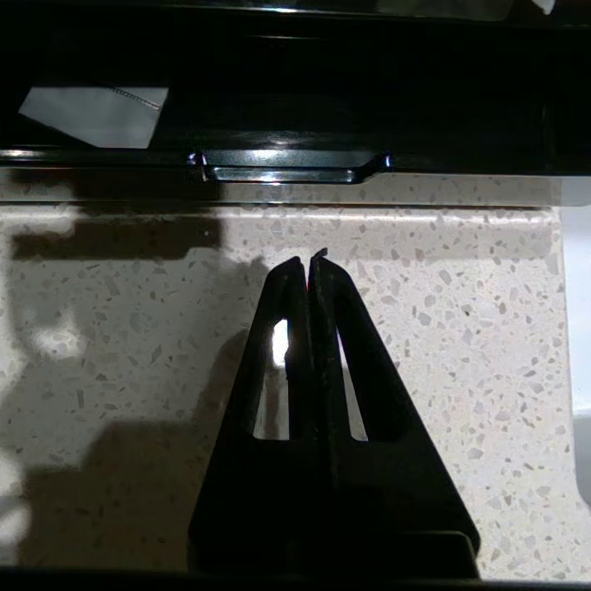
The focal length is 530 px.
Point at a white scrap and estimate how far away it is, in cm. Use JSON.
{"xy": [93, 115], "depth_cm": 16.3}
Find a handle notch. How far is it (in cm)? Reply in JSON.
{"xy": [290, 173], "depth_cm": 13.8}
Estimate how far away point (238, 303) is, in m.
0.181
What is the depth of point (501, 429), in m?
0.188
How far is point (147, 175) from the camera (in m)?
0.133
